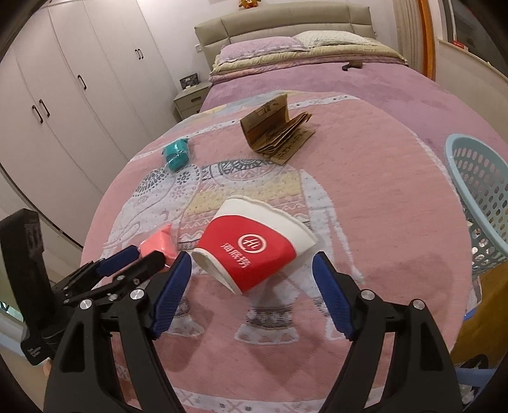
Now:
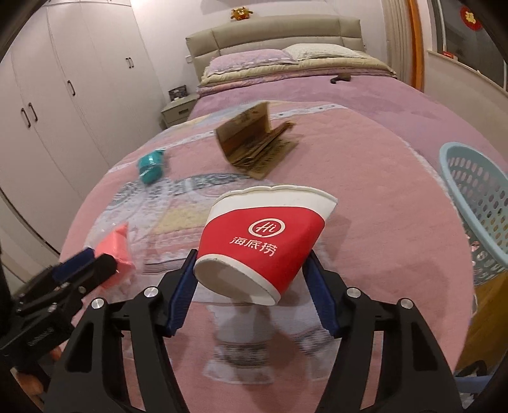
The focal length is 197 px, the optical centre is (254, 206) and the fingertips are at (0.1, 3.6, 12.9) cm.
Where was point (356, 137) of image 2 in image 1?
[367, 127]
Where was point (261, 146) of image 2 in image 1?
[282, 135]
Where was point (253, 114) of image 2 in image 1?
[274, 105]
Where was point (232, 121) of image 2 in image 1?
[255, 113]
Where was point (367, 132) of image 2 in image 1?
[377, 122]
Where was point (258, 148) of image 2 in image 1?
[279, 137]
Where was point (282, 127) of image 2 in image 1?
[300, 118]
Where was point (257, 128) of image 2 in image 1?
[277, 118]
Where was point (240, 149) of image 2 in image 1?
[263, 137]
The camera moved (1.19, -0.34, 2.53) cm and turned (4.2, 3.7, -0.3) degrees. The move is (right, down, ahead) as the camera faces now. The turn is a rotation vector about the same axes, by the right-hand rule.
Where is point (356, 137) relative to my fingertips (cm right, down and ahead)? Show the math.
Match in image 1: (367, 127)
Lens distortion: too large to triangulate
Depth by eye ~ 21.7 cm
Right of the camera ~ 13.1 cm
Down from the camera ~ -8.9 cm
From the fingertips = (right, down, depth) - fingertips = (13.1, -8.9, 21.7) - (0.1, 3.6, 12.9) = (13.0, -12.5, 8.8) cm
Between the fingers? no
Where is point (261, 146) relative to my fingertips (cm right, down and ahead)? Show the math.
Match in image 1: (282, 135)
Lens distortion: small
Corrected for the turn = (282, 135) rotated by (-4.2, -3.7, 0.3) degrees = (269, 151)
Parallax in x = 269 - 261 = 8 px, too small to triangulate
Depth by eye ~ 21.7 cm
Right of the camera ~ 0.8 cm
Down from the camera ~ -6.9 cm
From the fingertips = (right, down, depth) - fingertips = (0.8, -6.9, 21.7) - (0.1, 3.6, 12.9) = (0.7, -10.5, 8.8) cm
Between the fingers? no
